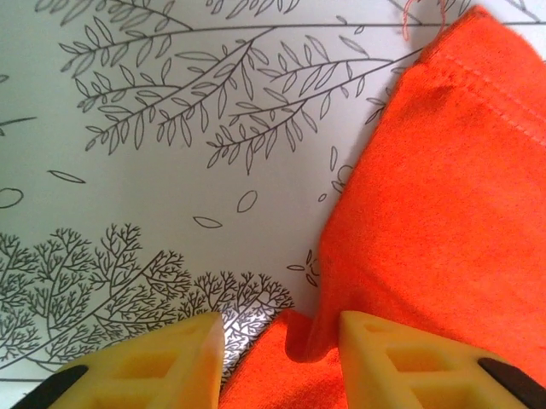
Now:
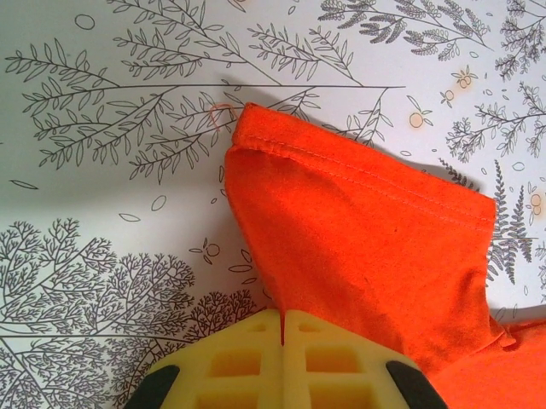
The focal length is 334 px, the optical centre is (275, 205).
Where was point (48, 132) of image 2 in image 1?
[96, 100]
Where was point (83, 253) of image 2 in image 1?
[146, 272]
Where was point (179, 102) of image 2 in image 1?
[276, 52]
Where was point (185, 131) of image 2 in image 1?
[284, 96]
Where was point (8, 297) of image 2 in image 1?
[53, 330]
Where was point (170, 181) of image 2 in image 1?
[262, 170]
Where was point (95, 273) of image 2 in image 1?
[162, 298]
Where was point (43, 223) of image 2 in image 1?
[94, 231]
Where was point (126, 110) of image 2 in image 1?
[202, 65]
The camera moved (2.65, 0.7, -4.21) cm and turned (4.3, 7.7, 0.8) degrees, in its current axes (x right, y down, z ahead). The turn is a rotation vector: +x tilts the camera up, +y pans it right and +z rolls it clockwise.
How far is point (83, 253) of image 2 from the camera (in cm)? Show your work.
Same point in image 1: (146, 272)
Lens distortion: small
With the camera's turn undone = (146, 272) rotated by (-4.3, -7.7, -0.8) degrees = (89, 306)
Disparity in y = 306 - 253 = 53 px
Pixels from centre = 306 - 205 = 101 px
Depth = (focal length * move down - pixels from centre * move ahead) / disparity = (334 * 0.7 - 101 * (-4.21)) / 53 = (233.8 - (-425.21)) / 53 = 659.01 / 53 = 12.4 cm
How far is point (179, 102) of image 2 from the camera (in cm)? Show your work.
Same point in image 1: (276, 52)
Lens distortion: small
With the camera's turn undone = (276, 52) rotated by (-4.3, -7.7, -0.8) degrees = (230, 81)
Disparity in x = 230 - 179 = 51 px
Pixels from centre = 230 - 275 = -45 px
Depth = (focal length * move right - pixels from centre * move ahead) / disparity = (334 * 2.65 - (-45) * (-4.21)) / 51 = (885.1 - 189.45) / 51 = 695.65 / 51 = 13.6 cm
